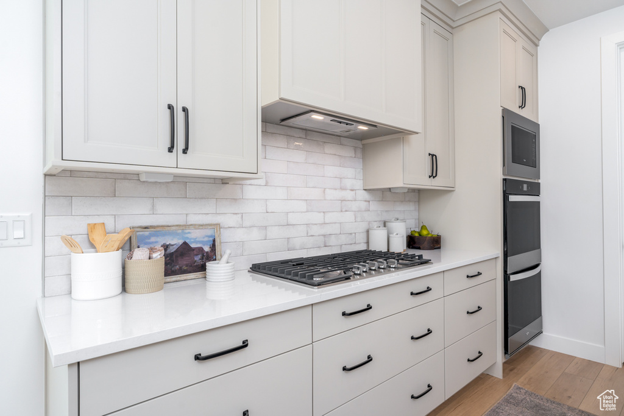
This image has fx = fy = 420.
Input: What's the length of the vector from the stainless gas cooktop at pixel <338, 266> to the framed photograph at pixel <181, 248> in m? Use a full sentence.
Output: The framed photograph at pixel <181, 248> lies at a distance from the stainless gas cooktop at pixel <338, 266> of about 0.75 meters.
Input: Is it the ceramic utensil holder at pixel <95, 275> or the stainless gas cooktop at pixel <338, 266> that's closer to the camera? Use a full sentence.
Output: Looking at the ceramic utensil holder at pixel <95, 275> and the stainless gas cooktop at pixel <338, 266>, the camera sits closer to the ceramic utensil holder.
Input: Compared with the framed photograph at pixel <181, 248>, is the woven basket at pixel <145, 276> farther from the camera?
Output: no
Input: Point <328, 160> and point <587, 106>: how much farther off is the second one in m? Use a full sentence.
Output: The depth gap between point <328, 160> and the farther point <587, 106> is 0.48 meters.
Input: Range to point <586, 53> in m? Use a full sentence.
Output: The estimated depth of point <586, 53> from the camera is 3.09 meters.
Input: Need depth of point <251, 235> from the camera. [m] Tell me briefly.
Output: The camera is separated from point <251, 235> by 2.20 meters.
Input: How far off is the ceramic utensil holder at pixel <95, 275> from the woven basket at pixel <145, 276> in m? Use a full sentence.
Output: The real-world distance between the woven basket at pixel <145, 276> and the ceramic utensil holder at pixel <95, 275> is approximately 0.18 meters.
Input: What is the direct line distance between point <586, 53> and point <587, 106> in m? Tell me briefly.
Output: From point <586, 53> to point <587, 106> it is 0.40 meters.
